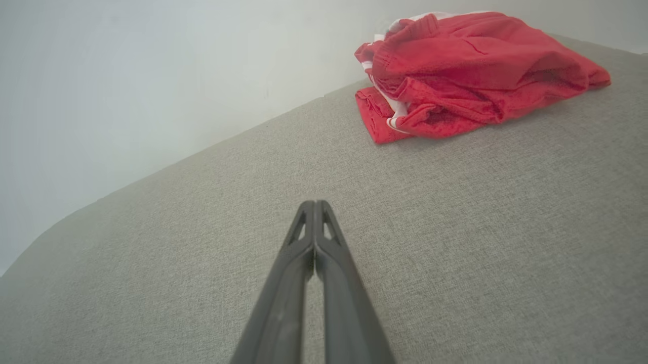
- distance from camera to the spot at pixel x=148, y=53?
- 46.9 cm.
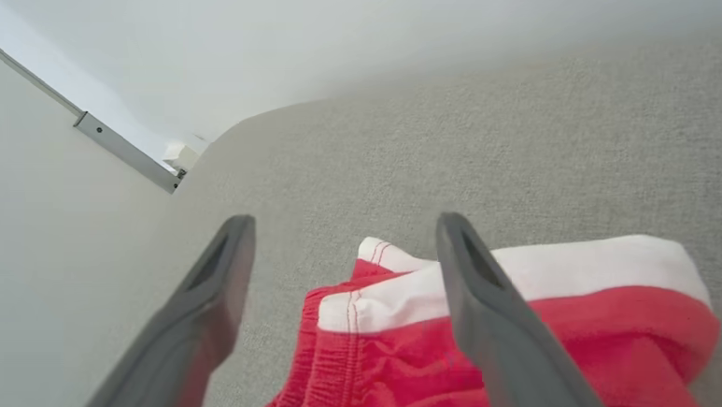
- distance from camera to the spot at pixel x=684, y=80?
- 23.4 cm.
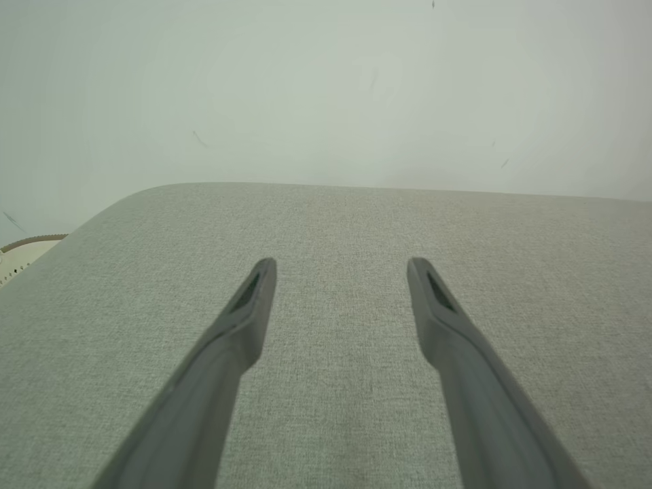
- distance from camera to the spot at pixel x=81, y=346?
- 21.6 cm.
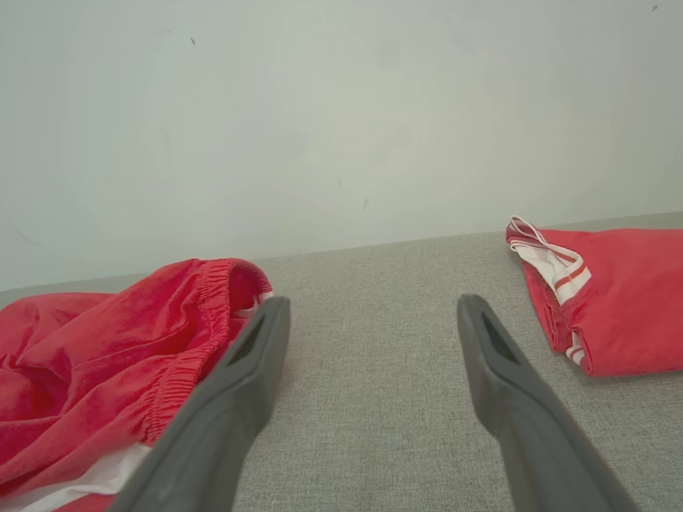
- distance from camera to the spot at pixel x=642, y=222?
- 41.9 cm.
